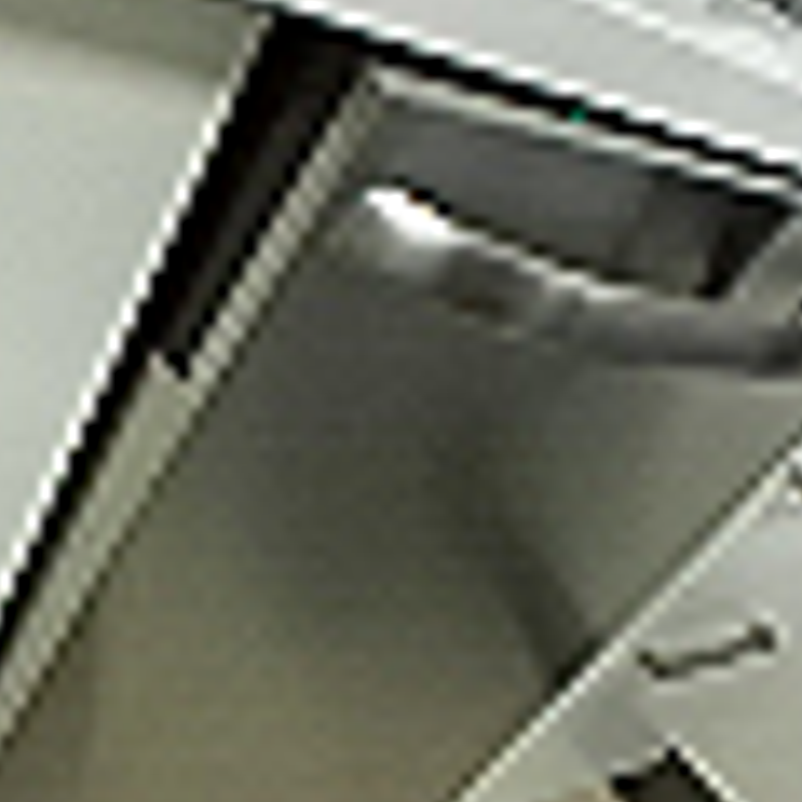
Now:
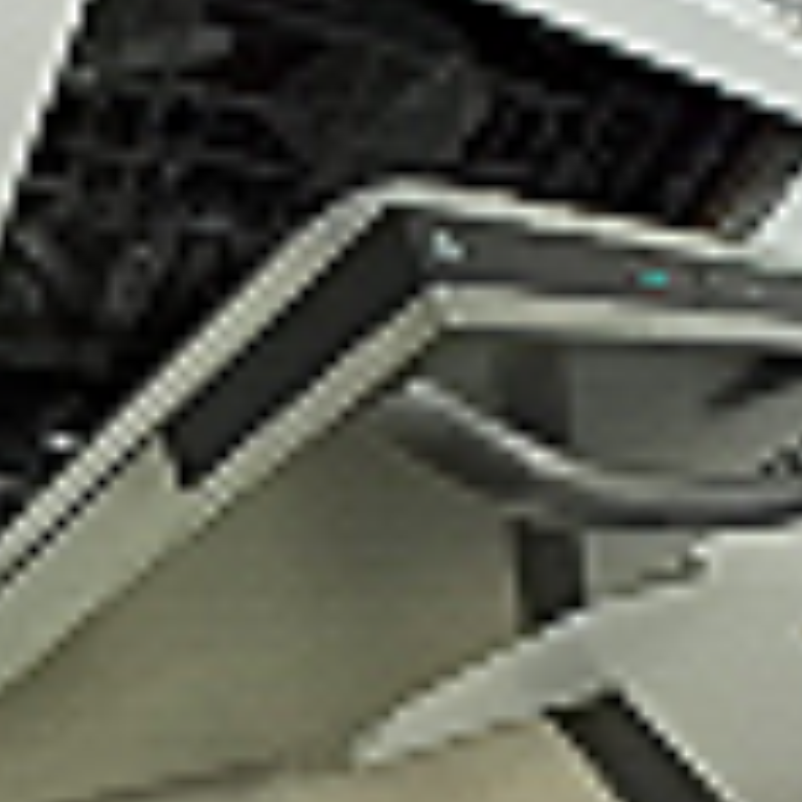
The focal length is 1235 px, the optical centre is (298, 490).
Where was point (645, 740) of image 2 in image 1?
out of view
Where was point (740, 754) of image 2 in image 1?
out of view
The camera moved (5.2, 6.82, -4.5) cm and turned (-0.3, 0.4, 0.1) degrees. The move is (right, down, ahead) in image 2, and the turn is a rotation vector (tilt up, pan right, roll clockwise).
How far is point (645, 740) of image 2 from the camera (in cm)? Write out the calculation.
Match in image 1: out of view, so can't triangulate
Estimated depth ~ 157.0 cm
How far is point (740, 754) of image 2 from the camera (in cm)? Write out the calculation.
Match in image 1: out of view, so can't triangulate
Estimated depth ~ 149.1 cm
